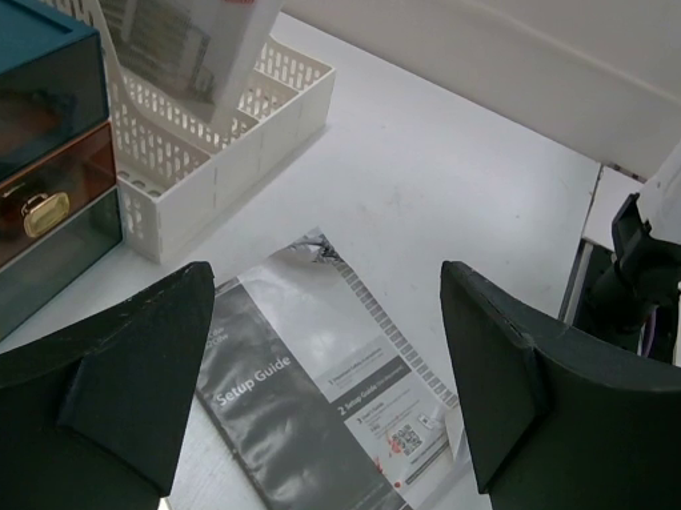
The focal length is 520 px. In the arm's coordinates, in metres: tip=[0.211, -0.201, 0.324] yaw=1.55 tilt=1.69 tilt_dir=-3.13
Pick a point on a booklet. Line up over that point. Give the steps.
Booklet: at (317, 393)
Where the gripper would land: below the image
Error right in the image ~ 0.043 m
Error up in the image ~ 0.120 m
Image right, in the arm's axes = (cos(yaw), sin(yaw)) = (cos(1.55), sin(1.55)) = (0.021, 1.000)
Image up, in the arm's axes = (-sin(yaw), cos(yaw)) = (-1.000, 0.021)
Move = error right * image right + error up * image up = 0.043 * (0.021, 1.000) + 0.120 * (-1.000, 0.021) = (-0.119, 0.046) m
New position = tip + move = (0.211, -0.201) + (-0.119, 0.046) = (0.092, -0.155) m
Length of the move = sqrt((-0.119)**2 + 0.046**2) = 0.128 m
Lined up before the move (within 0.02 m)? 0.128 >= 0.02, so no
